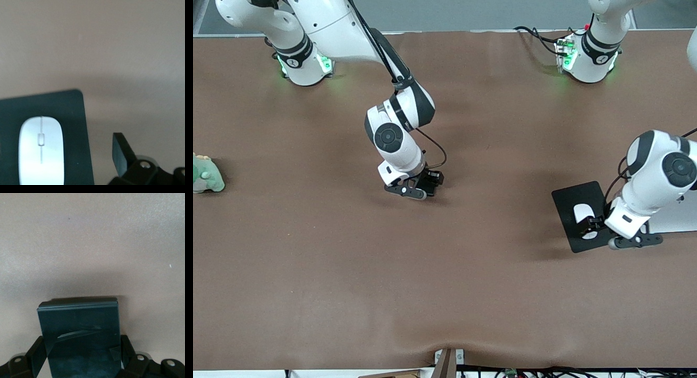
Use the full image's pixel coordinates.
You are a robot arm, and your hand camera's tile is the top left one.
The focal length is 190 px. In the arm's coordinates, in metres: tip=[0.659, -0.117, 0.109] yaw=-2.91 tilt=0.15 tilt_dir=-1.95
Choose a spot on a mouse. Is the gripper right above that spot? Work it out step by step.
Mouse: at (41, 151)
Where the gripper would land: (54, 119)
Error right in the picture ≈ -0.019 m
Error up in the picture ≈ -0.041 m
Picture right, in the arm's axes = (cos(yaw), sin(yaw)) = (cos(-2.91), sin(-2.91)) = (-0.973, -0.230)
Picture up, in the arm's axes = (-sin(yaw), cos(yaw)) = (0.230, -0.973)
Move = error right * picture right + error up * picture up = -0.019 * (-0.973, -0.230) + (-0.041) * (0.230, -0.973) = (0.009, 0.044) m
New position = tip + move = (0.659, -0.117) + (0.009, 0.044) = (0.668, -0.073) m
Distance to move = sqrt(0.009^2 + 0.044^2) = 0.045 m
Lined up (within 0.02 m)? 0.045 >= 0.02, so no
